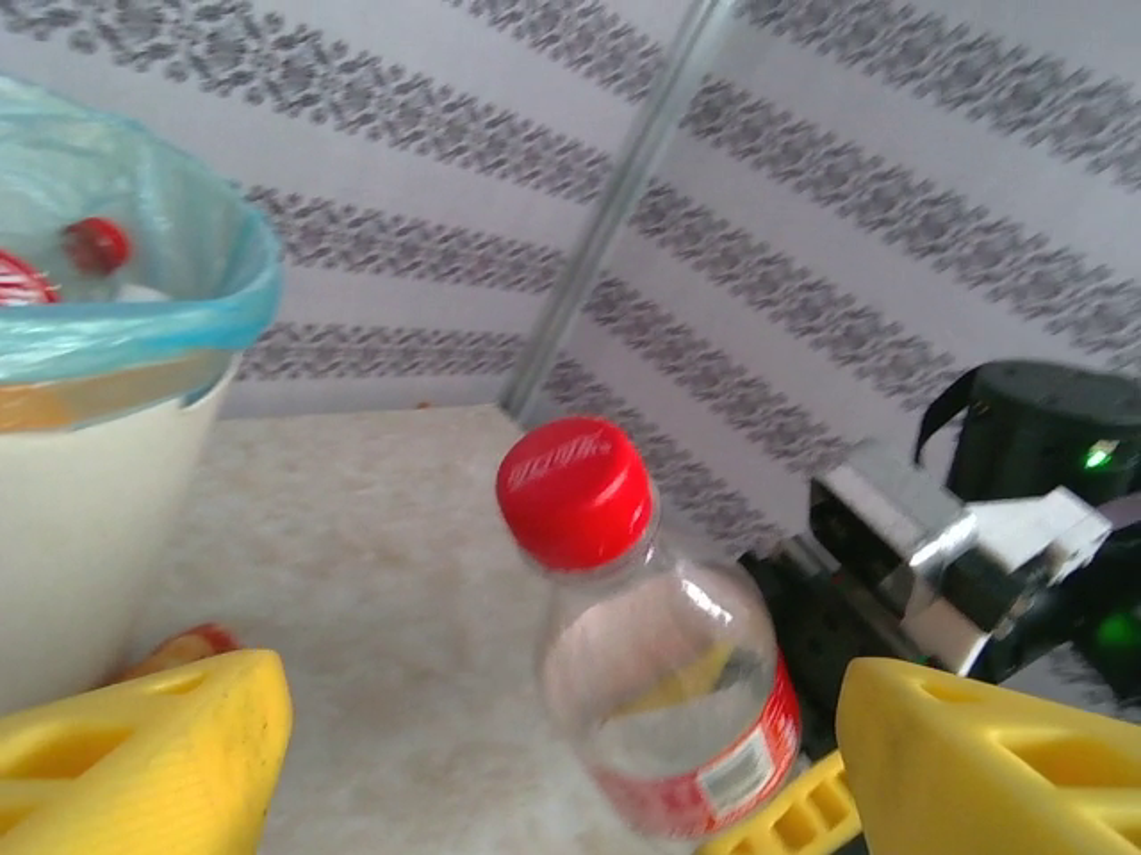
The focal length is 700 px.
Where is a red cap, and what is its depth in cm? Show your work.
Position in the image: (573, 485)
Opposite edges: (542, 426), (609, 560)
Apparent span = √((609 - 542)² + (560 - 426)²) = 150 px
Physical span ≈ 3.2 cm
Depth = focal length · physical span / apparent span = 700 · 3.2 / 150 = 14.9 cm
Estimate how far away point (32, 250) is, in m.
0.409
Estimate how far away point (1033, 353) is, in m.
0.671
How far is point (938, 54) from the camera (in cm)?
69.4
